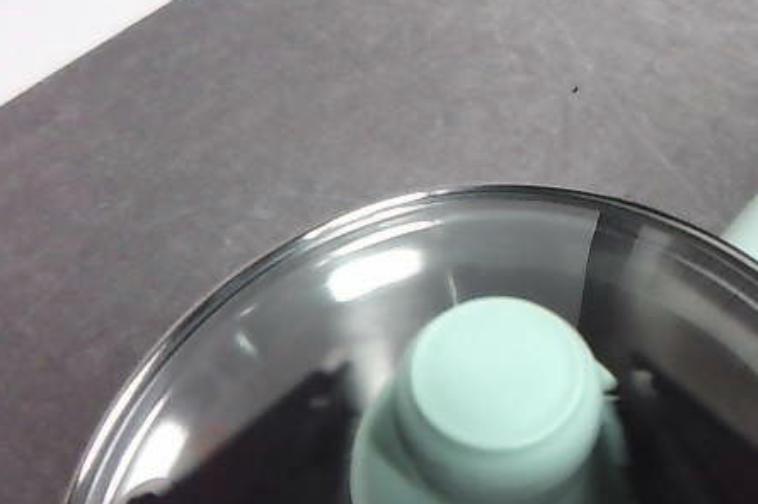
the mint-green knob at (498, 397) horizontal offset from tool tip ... right 0.001 m
